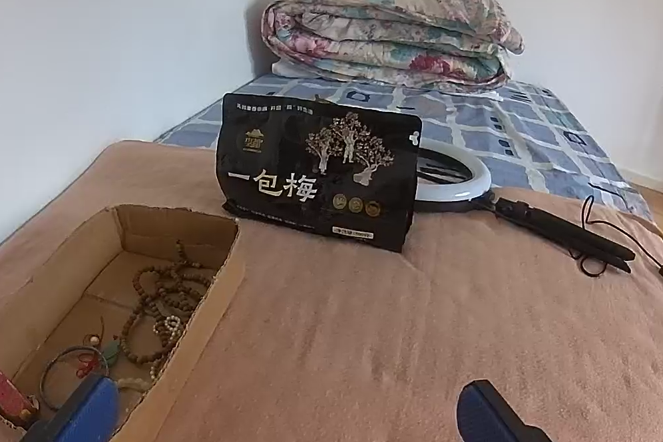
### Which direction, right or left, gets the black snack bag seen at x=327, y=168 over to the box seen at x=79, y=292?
Left.

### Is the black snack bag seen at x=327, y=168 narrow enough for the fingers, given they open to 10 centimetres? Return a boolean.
False

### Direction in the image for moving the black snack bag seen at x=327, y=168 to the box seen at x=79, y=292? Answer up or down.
Down.

